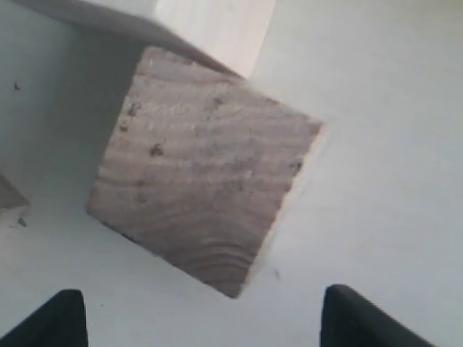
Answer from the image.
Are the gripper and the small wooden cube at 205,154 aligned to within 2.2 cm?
no

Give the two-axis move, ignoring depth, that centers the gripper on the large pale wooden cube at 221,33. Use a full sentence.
The end effector points straight at the large pale wooden cube at 221,33 after shifting 0.4 cm to the right and 7.3 cm up.

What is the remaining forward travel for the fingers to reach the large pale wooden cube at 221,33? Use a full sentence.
The approach-axis offset between the TCP and the large pale wooden cube at 221,33 is 1.7 cm.

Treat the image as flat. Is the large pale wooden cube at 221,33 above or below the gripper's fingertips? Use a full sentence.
In the image, the large pale wooden cube at 221,33 is above the gripper's fingertips.

